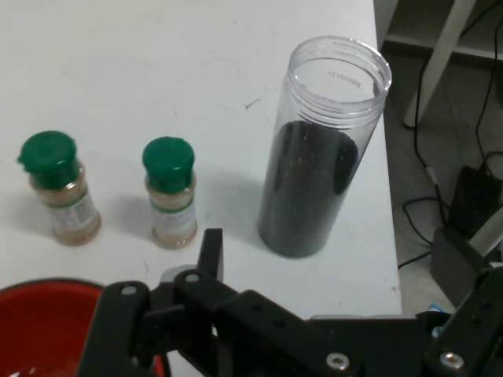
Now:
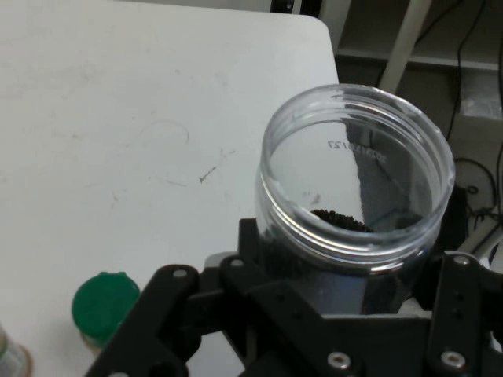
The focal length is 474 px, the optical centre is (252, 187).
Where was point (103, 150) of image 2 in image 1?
[167, 77]
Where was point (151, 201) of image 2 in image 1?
[203, 119]
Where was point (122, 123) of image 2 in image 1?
[185, 58]
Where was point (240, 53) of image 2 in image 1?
[290, 11]
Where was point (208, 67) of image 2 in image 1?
[261, 20]
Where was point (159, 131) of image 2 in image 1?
[215, 67]
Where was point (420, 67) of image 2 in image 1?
[469, 64]
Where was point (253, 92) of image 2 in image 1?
[299, 42]
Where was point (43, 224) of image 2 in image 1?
[116, 126]
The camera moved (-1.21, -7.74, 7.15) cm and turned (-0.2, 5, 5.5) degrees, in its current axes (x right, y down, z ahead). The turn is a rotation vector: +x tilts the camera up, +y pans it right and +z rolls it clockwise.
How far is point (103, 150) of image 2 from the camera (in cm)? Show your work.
Same point in image 1: (167, 77)
Lens distortion: small
With the camera's turn undone = (167, 77) rotated by (0.2, -5, -5.5) degrees = (113, 84)
Shift in y = 84 - 150 = -66 px
Pixels from centre = 84 - 187 = -103 px
Depth = (focal length · move down - pixels from centre · move ahead) / shift = (474 · (-7.74) - (-103) · 7.15) / (-66) = (-3668.76 - (-736.45)) / (-66) = -2932.31 / (-66) = 44.4 cm
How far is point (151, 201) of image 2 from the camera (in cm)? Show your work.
Same point in image 1: (203, 119)
Lens distortion: small
With the camera's turn undone = (203, 119) rotated by (0.2, -5, -5.5) degrees = (154, 123)
Shift in y = 123 - 201 = -78 px
Pixels from centre = 123 - 187 = -64 px
Depth = (focal length · move down - pixels from centre · move ahead) / shift = (474 · (-7.74) - (-64) · 7.15) / (-78) = (-3668.76 - (-457.6)) / (-78) = -3211.16 / (-78) = 41.2 cm
